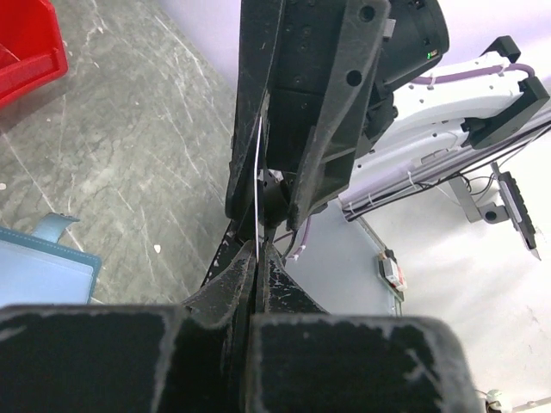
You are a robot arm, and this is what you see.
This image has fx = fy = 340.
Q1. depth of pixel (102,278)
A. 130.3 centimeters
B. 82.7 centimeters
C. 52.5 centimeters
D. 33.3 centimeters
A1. D

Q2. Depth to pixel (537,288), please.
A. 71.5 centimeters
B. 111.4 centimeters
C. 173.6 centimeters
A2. B

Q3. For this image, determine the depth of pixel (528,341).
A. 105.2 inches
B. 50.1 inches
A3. B

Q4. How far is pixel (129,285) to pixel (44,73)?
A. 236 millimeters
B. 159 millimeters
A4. A

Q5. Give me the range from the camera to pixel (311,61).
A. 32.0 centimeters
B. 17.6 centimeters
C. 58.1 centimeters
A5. B

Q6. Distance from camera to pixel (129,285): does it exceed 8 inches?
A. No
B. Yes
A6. B

